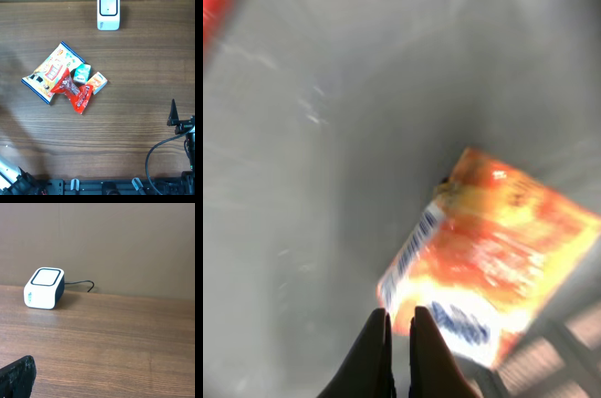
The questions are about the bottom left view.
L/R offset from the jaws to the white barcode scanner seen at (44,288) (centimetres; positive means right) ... -21
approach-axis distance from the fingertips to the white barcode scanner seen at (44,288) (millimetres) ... 382
